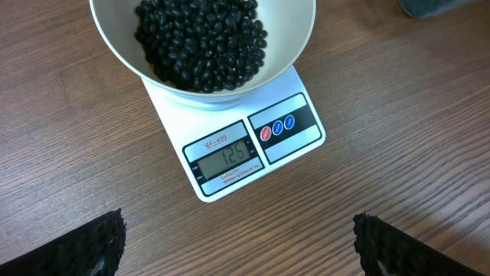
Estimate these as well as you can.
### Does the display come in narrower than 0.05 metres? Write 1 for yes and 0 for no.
1

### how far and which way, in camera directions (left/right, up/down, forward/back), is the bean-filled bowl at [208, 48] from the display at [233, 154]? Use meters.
left 0.023; up 0.102; back 0.020

